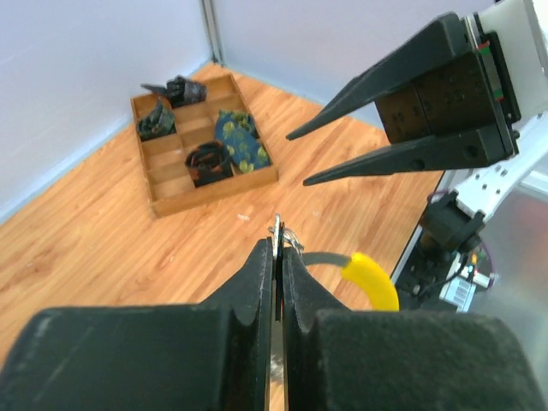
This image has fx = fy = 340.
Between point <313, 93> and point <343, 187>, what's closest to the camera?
point <343, 187>
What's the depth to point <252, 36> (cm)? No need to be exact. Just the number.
89
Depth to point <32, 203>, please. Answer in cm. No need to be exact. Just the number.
71
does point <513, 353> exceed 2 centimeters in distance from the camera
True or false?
True
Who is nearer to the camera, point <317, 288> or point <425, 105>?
point <317, 288>
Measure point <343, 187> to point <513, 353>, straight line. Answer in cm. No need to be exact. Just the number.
69
